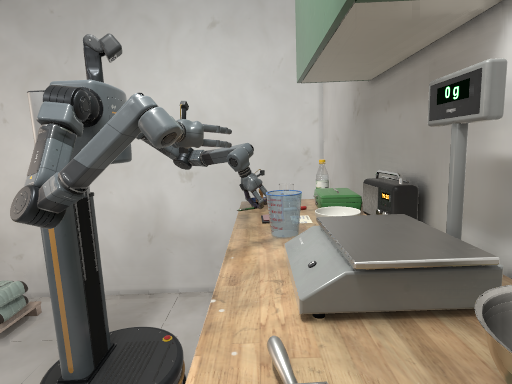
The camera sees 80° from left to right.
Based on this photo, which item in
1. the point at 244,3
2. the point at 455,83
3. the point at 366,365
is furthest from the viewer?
the point at 244,3

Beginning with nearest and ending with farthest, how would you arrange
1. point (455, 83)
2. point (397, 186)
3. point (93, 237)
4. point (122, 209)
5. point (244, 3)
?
1. point (455, 83)
2. point (397, 186)
3. point (93, 237)
4. point (244, 3)
5. point (122, 209)

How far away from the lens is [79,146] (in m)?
1.103

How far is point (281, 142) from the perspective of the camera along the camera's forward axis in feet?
7.925

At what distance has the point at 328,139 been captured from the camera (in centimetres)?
223.9

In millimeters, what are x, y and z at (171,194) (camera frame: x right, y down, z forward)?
(-688, 20, 2482)

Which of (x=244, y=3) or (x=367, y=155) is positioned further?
(x=244, y=3)

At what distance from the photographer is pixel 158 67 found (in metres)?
2.340

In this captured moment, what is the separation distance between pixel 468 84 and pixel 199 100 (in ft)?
6.789

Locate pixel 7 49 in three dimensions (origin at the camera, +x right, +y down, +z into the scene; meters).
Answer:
(-1.900, -1.089, 2.329)

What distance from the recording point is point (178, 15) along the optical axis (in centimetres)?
228.5

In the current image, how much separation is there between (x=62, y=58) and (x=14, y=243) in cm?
156.7

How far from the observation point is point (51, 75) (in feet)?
7.725

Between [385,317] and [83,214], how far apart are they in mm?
1222

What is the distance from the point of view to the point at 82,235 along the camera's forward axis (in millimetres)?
1267

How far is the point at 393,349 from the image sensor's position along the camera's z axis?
430mm

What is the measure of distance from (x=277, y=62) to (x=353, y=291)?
216.5cm

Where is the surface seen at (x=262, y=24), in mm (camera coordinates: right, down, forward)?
(49, -1259, 2290)

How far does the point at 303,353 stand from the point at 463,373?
198 millimetres

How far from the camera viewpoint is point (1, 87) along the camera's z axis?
2.370 meters

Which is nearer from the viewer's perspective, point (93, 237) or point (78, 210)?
point (78, 210)

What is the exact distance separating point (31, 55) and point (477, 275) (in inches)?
118.78
